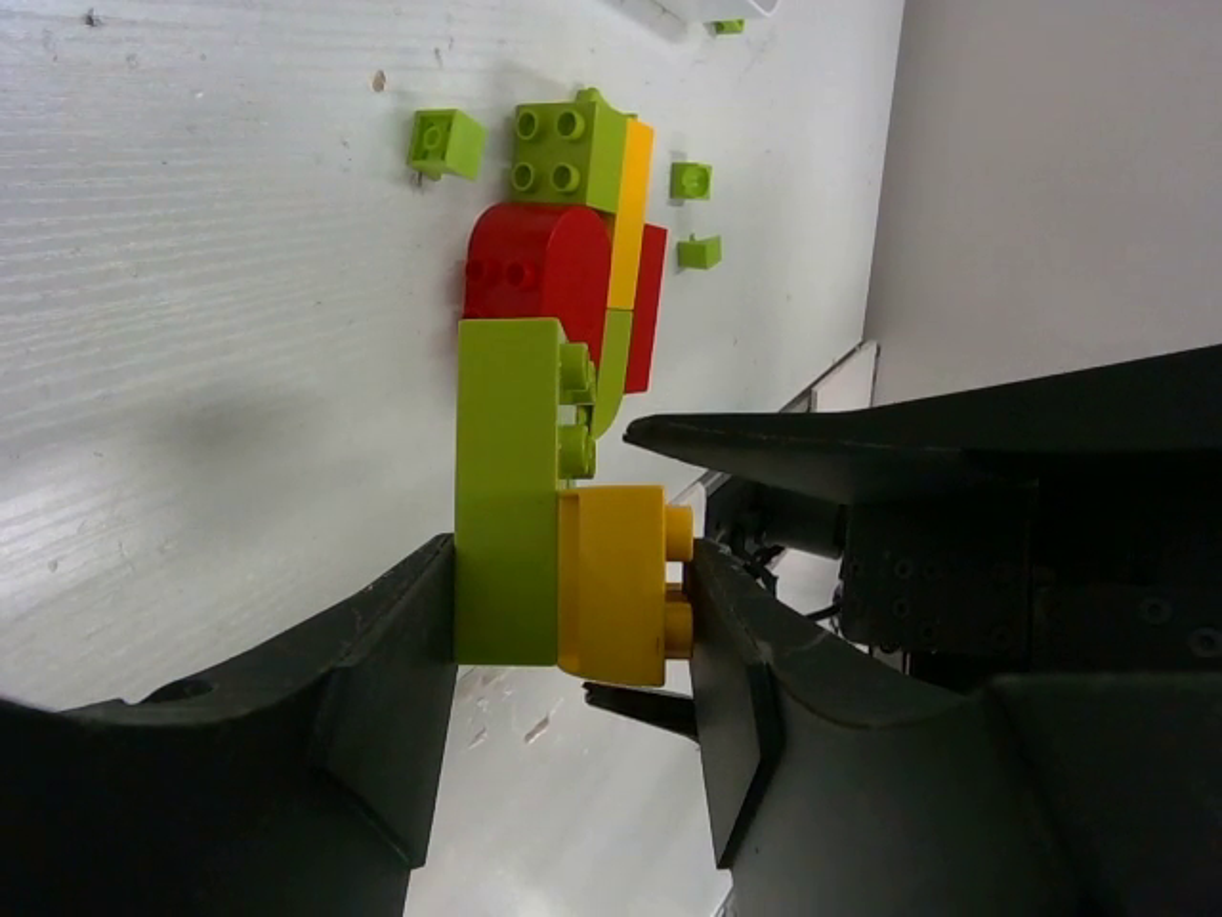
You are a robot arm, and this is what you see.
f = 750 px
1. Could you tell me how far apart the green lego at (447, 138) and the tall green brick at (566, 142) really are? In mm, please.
46 millimeters
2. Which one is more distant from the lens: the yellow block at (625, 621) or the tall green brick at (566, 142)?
the tall green brick
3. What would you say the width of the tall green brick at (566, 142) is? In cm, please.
3.6 centimeters
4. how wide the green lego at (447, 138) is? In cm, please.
2.0 centimeters
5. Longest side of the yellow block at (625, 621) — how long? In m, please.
0.032 meters
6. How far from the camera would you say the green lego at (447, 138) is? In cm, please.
20.8 centimeters
